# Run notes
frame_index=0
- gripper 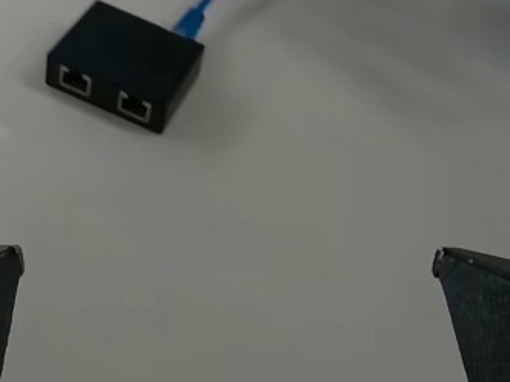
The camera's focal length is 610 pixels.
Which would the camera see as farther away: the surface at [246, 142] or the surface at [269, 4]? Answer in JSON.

{"answer": "surface at [269, 4]"}

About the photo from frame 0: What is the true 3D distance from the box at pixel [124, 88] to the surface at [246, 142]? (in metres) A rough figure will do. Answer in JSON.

{"answer_m": 0.05}

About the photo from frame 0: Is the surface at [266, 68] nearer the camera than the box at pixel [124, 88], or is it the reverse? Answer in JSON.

{"answer": "box at pixel [124, 88]"}

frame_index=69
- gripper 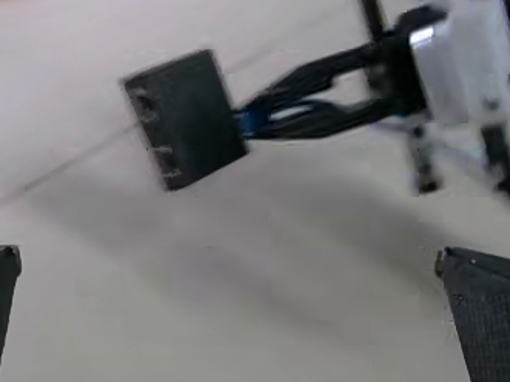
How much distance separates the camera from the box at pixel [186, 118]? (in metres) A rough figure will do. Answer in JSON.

{"answer_m": 0.29}

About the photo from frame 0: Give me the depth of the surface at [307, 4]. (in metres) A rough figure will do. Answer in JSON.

{"answer_m": 0.29}

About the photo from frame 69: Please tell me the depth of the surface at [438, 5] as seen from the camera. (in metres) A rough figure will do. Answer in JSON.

{"answer_m": 0.30}

